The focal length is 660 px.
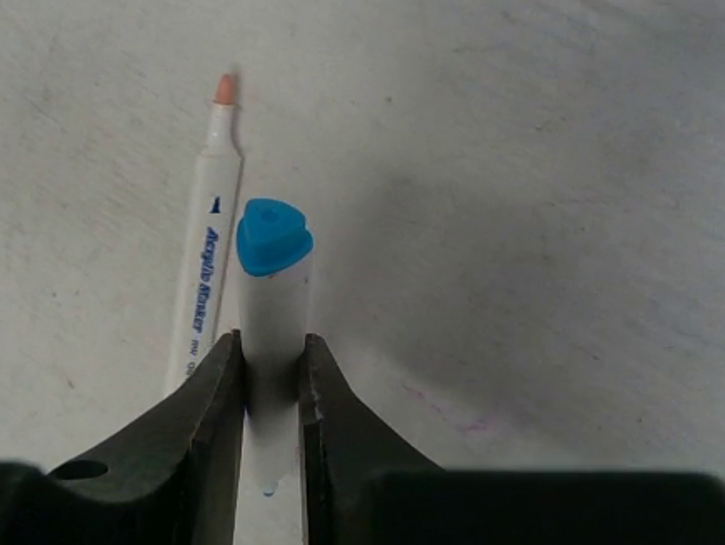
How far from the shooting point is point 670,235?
5.53 inches

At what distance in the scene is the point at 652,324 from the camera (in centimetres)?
14.7

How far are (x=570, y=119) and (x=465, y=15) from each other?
32 millimetres

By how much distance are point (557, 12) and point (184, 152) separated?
10.3 cm

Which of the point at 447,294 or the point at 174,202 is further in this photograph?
the point at 174,202

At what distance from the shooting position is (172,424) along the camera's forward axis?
90 mm

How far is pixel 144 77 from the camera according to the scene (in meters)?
0.181

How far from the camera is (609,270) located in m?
0.147

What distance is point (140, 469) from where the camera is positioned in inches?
2.82

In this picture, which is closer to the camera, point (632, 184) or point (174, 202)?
point (632, 184)

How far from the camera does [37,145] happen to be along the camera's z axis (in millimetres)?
205

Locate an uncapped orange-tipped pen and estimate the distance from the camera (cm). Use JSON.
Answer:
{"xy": [205, 259], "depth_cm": 18.0}

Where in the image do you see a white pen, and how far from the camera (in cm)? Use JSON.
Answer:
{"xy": [272, 314], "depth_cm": 12.2}

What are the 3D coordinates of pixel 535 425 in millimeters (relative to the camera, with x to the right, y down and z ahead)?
(42, 38, 163)

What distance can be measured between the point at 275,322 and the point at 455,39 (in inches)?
2.94

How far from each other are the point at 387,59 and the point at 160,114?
2.75 inches

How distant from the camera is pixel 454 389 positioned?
0.557 feet

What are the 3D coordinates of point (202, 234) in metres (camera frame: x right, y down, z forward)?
(-0.044, -0.010, 0.176)

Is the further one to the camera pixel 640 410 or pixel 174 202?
pixel 174 202
